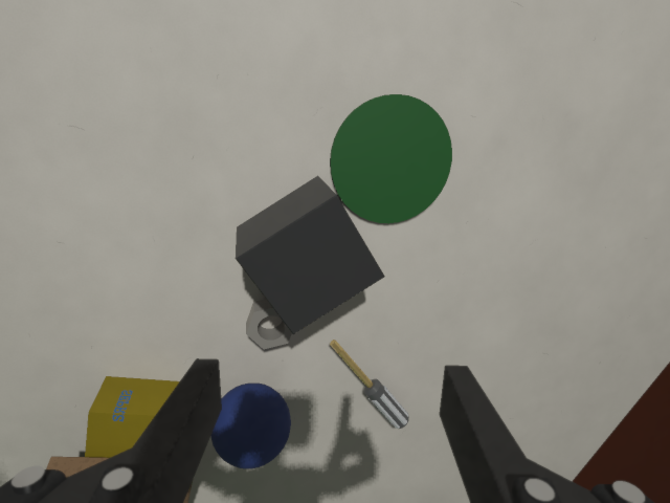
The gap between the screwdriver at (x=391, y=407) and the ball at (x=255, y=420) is 5.3 cm.
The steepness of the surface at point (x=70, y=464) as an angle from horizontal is 69 deg.
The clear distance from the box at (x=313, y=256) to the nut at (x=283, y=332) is 0.6 cm.
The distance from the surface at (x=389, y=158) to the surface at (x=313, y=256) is 10.0 cm.
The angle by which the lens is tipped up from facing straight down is 23 deg.
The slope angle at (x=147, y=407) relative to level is 90 deg.
